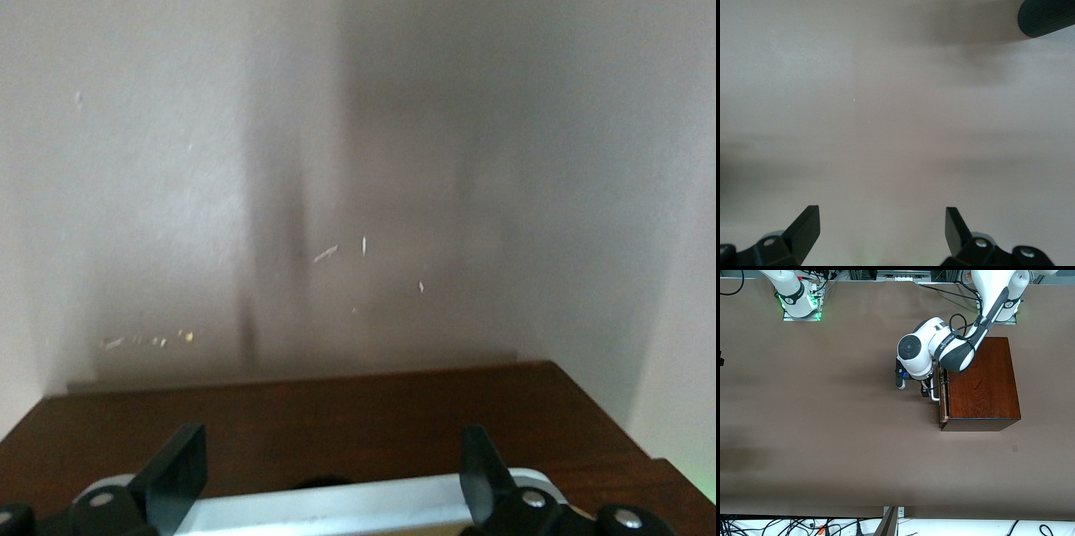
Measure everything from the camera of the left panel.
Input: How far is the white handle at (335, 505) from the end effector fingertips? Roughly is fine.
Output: The fingertips are 1 in from the white handle at (335, 505).
